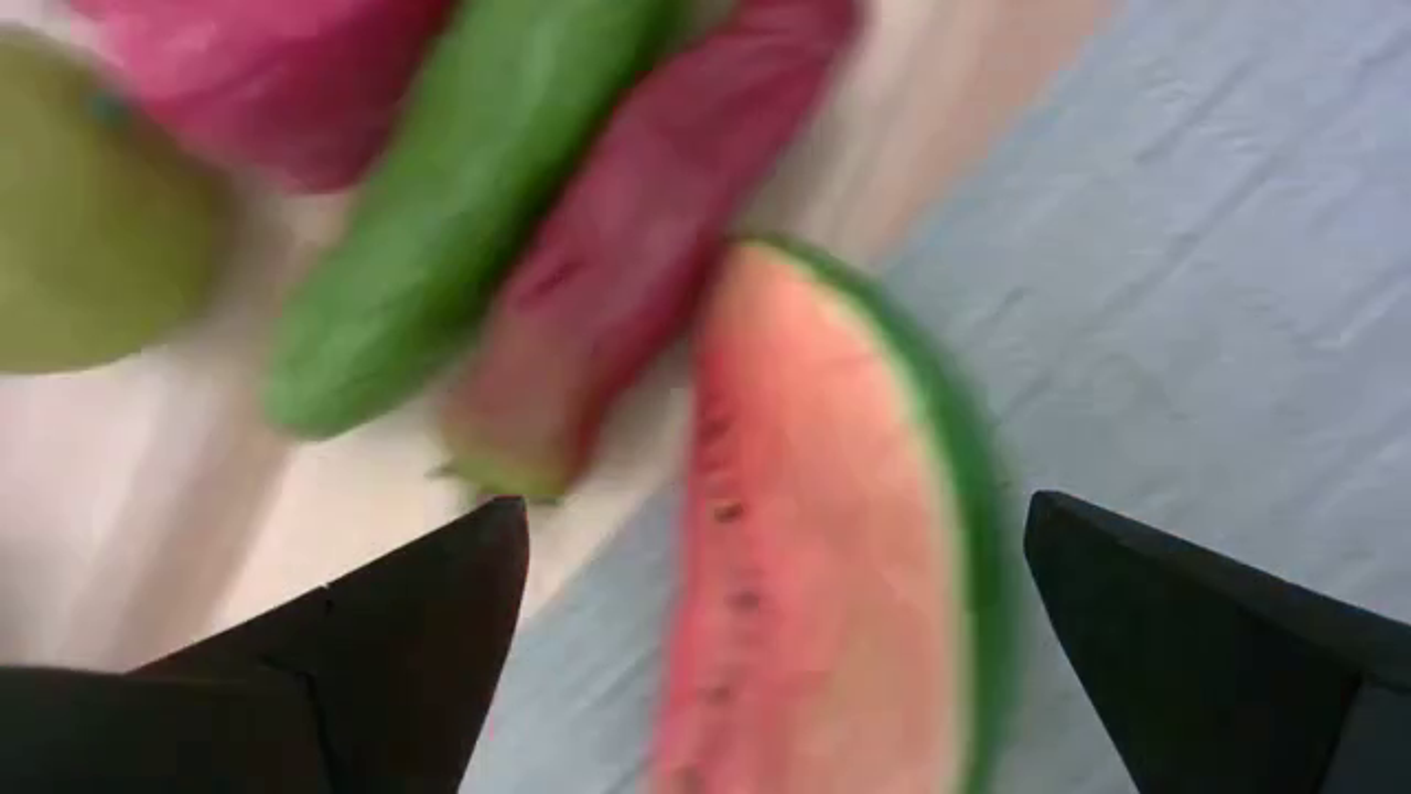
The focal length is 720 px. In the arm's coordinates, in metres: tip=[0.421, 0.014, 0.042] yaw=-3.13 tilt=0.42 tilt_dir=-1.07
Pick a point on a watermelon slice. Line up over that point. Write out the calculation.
Watermelon slice: pixel (838, 530)
Spot straight below the gripper: (787, 516)
Offset right in the picture: about 0.009 m
Offset up in the picture: about -0.002 m
Picture right, in the arm's axes = (cos(yaw), sin(yaw)) = (cos(-3.13), sin(-3.13)) = (-1.000, -0.012)
Picture up, in the arm's axes = (-sin(yaw), cos(yaw)) = (0.012, -1.000)
Move = offset right * picture right + offset up * picture up = 0.009 * (-1.000, -0.012) + (-0.002) * (0.012, -1.000) = (-0.009, 0.002) m
New position = tip + move = (0.421, 0.014) + (-0.009, 0.002) = (0.412, 0.016) m
Length of the move = sqrt((-0.009)^2 + 0.002^2) = 0.009 m
Lined up before moving (within 0.02 m)? 0.009 < 0.02, so yes
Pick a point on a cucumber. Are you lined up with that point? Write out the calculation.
Cucumber: pixel (461, 221)
Spot straight below the gripper: (787, 516)
Offset right in the picture: about -0.064 m
Offset up in the picture: about 0.056 m
Picture right, in the arm's axes = (cos(yaw), sin(yaw)) = (cos(-3.13), sin(-3.13)) = (-1.000, -0.012)
Picture up, in the arm's axes = (-sin(yaw), cos(yaw)) = (0.012, -1.000)
Move = offset right * picture right + offset up * picture up = -0.064 * (-1.000, -0.012) + 0.056 * (0.012, -1.000) = (0.065, -0.055) m
New position = tip + move = (0.421, 0.014) + (0.065, -0.055) = (0.486, -0.041) m
Length of the move = sqrt(0.065^2 + (-0.055)^2) = 0.085 m
Lined up (within 0.02 m)? 0.085 >= 0.02, so no
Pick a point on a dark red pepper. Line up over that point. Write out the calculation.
Dark red pepper: pixel (640, 243)
Spot straight below the gripper: (787, 516)
Offset right in the picture: about -0.026 m
Offset up in the picture: about 0.048 m
Picture right, in the arm's axes = (cos(yaw), sin(yaw)) = (cos(-3.13), sin(-3.13)) = (-1.000, -0.012)
Picture up, in the arm's axes = (-sin(yaw), cos(yaw)) = (0.012, -1.000)
Move = offset right * picture right + offset up * picture up = -0.026 * (-1.000, -0.012) + 0.048 * (0.012, -1.000) = (0.027, -0.048) m
New position = tip + move = (0.421, 0.014) + (0.027, -0.048) = (0.448, -0.034) m
Length of the move = sqrt(0.027^2 + (-0.048)^2) = 0.055 m
Lined up before moving (within 0.02 m)? 0.055 >= 0.02, so no
